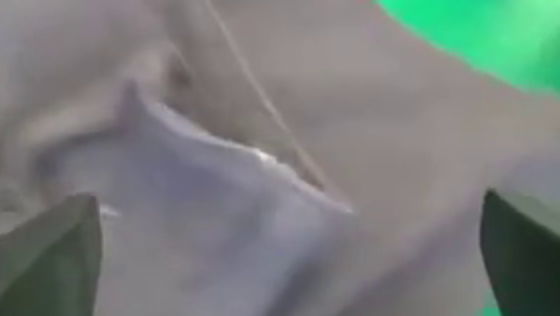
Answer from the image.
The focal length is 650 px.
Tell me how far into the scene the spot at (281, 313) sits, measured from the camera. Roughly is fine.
22 cm.
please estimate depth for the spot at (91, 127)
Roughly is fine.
22 cm.
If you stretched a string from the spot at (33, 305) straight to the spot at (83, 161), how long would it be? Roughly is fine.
15 cm.
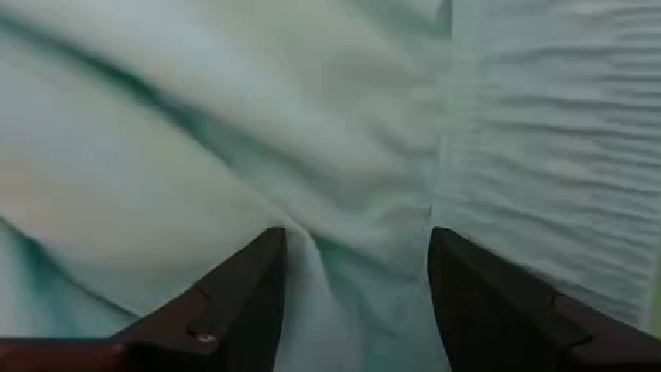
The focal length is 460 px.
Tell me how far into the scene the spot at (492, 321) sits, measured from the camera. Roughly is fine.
8 cm.
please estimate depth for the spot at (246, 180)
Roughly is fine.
11 cm.
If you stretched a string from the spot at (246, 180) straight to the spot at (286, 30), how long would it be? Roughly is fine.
4 cm.
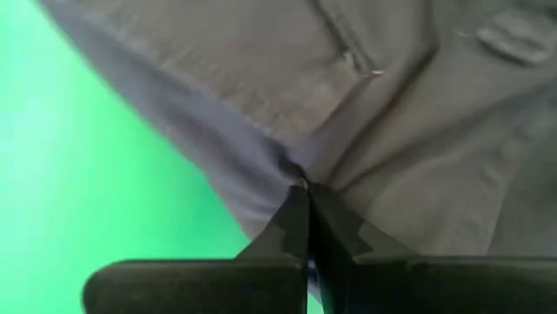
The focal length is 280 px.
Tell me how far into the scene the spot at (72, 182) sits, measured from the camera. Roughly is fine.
14 cm.
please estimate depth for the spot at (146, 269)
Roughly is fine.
3 cm.
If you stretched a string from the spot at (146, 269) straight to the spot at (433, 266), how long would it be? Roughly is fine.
4 cm.
